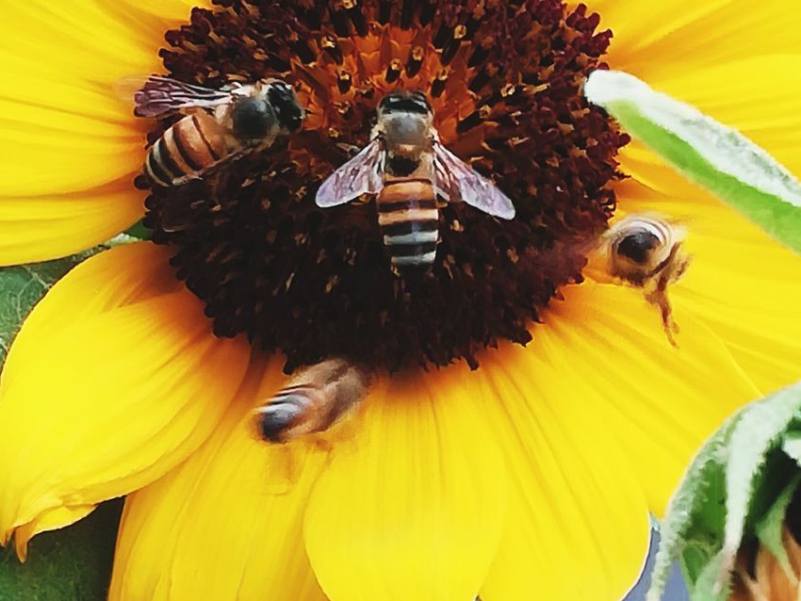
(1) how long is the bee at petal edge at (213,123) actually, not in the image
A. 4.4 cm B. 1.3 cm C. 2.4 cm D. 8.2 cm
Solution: B
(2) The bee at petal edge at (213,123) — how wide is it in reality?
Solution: 0.6 cm.
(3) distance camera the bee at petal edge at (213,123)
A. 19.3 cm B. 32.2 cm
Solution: A
